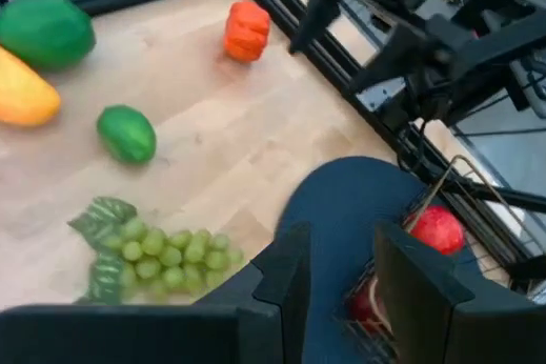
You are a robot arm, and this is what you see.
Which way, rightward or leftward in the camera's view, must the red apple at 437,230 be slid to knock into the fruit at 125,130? leftward
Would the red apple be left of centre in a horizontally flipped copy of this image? yes
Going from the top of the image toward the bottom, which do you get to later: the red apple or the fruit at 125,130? the red apple
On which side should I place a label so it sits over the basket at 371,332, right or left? right
